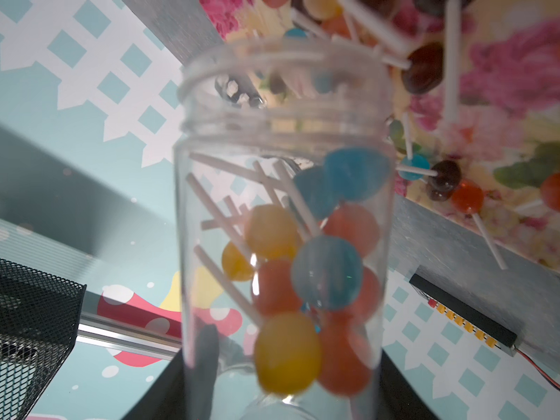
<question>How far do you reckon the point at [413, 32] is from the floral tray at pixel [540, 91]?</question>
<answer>That's roughly 4.2 cm.</answer>
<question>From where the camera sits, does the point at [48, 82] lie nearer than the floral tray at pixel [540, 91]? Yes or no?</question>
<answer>no</answer>
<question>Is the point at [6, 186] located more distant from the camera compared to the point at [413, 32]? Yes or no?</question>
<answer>yes</answer>
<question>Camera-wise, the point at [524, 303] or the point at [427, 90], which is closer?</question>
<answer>The point at [427, 90], it seems.</answer>
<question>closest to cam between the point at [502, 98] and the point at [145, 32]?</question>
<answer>Pretty sure it's the point at [502, 98].</answer>
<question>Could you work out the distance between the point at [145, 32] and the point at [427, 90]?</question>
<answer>That's roughly 40.5 cm.</answer>
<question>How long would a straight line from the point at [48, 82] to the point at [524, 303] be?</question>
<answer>~59.4 cm</answer>
